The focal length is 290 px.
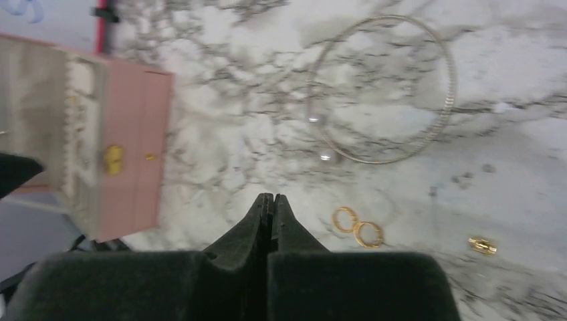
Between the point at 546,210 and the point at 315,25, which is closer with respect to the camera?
the point at 546,210

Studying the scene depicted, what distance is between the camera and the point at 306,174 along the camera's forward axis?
260mm

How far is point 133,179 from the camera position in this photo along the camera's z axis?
0.378 m

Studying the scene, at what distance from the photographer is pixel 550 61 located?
0.512ft

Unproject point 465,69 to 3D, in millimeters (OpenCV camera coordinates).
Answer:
(113, -58, 180)

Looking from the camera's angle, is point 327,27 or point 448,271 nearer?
point 448,271

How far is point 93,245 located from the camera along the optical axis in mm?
561

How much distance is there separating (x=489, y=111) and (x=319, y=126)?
0.120 meters

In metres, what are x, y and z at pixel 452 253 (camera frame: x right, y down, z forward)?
(0.112, 0.061, 0.193)

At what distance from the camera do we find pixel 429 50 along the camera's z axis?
0.628 ft

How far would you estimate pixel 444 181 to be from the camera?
192mm

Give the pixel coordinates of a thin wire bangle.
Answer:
(384, 87)

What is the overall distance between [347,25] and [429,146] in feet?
0.366

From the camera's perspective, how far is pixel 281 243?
0.081 metres

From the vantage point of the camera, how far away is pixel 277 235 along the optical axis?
0.088 m

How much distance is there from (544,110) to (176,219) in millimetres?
395

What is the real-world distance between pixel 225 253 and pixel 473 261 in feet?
0.597

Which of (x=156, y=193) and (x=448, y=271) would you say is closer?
(x=448, y=271)

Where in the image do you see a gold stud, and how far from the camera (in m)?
(481, 245), 0.183 m
